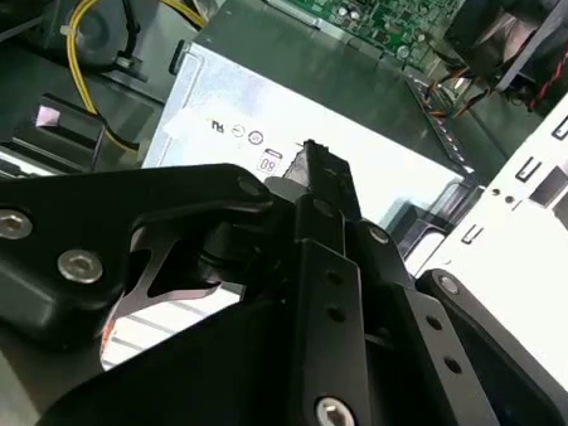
The depth at the point at 166,349 is 0.073 m.
From where the picture was taken, the point at 208,240 is about 0.112 m away.
Looking at the point at 476,145 and the point at 296,82, what sits nearer the lens is the point at 296,82.
